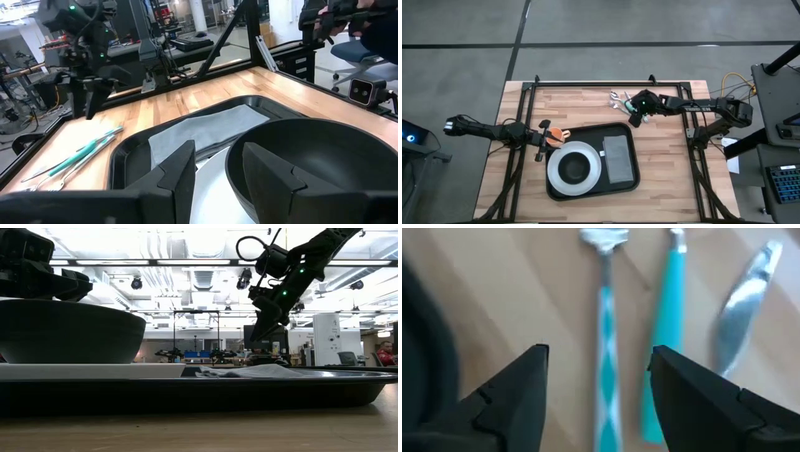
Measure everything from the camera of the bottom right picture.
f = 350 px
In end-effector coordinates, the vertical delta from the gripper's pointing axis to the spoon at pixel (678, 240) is 1.5cm up.
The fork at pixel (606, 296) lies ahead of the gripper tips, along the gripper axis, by 10.1cm.
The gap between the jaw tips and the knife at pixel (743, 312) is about 14.6cm.
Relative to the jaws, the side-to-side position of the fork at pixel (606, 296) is 0.9cm to the right.
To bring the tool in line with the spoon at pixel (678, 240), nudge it right.
